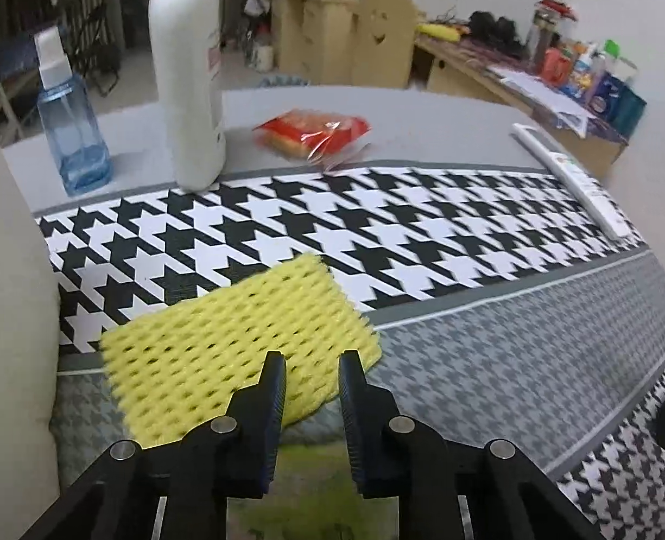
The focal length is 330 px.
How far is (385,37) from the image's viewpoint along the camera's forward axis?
32.69 inches

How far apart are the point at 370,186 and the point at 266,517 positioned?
211mm

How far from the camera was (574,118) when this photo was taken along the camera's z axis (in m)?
0.527

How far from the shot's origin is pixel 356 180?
23.5 centimetres

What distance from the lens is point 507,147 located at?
0.325 meters

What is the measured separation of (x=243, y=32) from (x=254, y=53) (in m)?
0.494

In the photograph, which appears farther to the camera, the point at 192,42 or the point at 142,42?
the point at 142,42

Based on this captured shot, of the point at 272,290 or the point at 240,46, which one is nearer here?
the point at 272,290

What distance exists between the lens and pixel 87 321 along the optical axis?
14.0 cm

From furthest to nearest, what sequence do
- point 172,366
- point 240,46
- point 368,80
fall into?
point 240,46, point 368,80, point 172,366

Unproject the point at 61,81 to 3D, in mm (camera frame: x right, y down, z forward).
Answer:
(-173, -124, 136)

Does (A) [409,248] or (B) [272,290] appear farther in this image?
(A) [409,248]

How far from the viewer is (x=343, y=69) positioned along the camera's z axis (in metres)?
1.477

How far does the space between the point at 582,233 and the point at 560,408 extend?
0.190 metres

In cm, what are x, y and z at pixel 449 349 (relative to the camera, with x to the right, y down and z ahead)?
(6.1, 4.1, 16.2)

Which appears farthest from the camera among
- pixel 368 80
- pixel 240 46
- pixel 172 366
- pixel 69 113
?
pixel 240 46

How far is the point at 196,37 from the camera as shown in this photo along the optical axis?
13.2cm

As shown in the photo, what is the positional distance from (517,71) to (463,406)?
0.895 meters

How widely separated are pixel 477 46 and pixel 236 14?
8.493ft

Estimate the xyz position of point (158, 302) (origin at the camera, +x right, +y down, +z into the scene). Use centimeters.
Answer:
(-9.0, 1.6, 15.5)

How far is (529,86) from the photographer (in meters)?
0.589

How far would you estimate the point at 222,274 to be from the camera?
0.562ft

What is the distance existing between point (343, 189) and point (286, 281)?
3.71 inches
